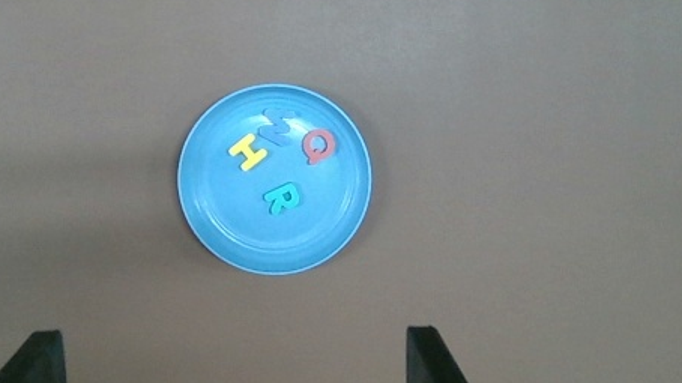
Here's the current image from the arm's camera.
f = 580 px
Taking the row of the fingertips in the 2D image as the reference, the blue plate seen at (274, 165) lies above it.
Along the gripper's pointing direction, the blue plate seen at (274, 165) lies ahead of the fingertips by 45 centimeters.
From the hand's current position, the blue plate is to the right.
